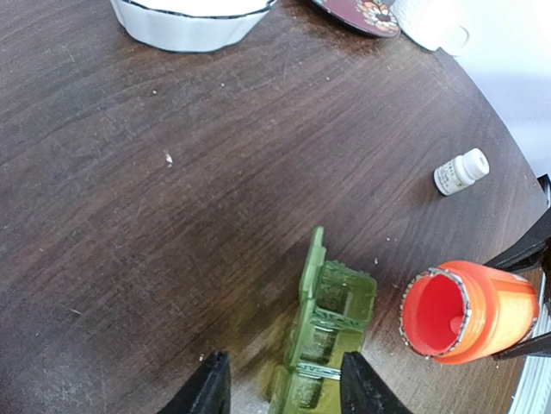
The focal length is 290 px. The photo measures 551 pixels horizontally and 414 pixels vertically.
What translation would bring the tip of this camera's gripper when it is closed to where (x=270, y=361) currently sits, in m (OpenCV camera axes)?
(-0.008, 0.027, 0.054)

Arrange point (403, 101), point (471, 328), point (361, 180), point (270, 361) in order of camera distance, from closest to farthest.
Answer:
point (471, 328) → point (270, 361) → point (361, 180) → point (403, 101)

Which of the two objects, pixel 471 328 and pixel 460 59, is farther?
pixel 460 59

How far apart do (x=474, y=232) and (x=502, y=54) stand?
0.403m

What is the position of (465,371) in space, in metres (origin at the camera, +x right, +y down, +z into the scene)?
(0.163, 0.138, 0.199)

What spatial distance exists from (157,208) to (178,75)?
0.331ft

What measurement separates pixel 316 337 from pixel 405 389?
0.288 ft

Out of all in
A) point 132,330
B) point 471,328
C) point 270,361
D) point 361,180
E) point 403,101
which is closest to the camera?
point 471,328

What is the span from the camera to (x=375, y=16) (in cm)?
31.8

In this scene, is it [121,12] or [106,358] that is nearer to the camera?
[106,358]

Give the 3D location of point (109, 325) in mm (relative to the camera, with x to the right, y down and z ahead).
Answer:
(-87, 55, 121)

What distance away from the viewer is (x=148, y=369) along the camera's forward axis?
0.122 metres

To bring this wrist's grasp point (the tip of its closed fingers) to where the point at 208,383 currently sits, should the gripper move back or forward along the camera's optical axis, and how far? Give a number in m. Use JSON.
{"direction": "back", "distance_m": 0.022}

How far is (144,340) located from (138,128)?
0.123 m

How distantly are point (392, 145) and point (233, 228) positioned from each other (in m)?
0.164

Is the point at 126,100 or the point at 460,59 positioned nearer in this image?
the point at 126,100

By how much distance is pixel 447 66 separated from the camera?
378 millimetres

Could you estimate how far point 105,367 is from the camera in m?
0.113

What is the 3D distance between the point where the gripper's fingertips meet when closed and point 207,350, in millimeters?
62

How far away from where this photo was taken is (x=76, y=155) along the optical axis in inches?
5.45

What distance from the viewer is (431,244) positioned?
8.81 inches

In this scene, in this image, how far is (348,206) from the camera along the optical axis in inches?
7.87

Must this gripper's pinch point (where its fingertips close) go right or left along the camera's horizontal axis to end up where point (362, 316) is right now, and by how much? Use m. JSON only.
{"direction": "right", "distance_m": 0.045}

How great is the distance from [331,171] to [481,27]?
498mm

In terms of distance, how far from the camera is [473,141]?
1.054ft

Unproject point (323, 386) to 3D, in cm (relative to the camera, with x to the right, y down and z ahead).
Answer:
(2.3, 9.9, 14.9)

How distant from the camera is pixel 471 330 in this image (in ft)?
0.324
